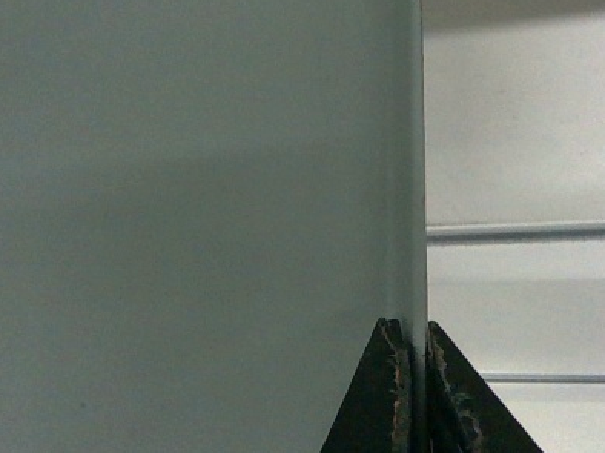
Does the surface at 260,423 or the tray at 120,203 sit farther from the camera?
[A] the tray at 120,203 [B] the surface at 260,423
[A] the tray at 120,203
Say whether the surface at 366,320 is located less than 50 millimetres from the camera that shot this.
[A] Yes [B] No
[B] No
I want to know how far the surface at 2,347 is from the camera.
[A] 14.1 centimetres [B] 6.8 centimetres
[A] 14.1 centimetres
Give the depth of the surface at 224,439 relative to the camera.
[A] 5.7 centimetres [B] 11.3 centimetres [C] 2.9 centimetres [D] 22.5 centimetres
[B] 11.3 centimetres
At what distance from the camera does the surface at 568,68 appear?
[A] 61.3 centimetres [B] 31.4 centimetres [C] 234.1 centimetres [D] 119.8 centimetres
[B] 31.4 centimetres
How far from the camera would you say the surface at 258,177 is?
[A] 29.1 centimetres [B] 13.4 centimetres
[B] 13.4 centimetres
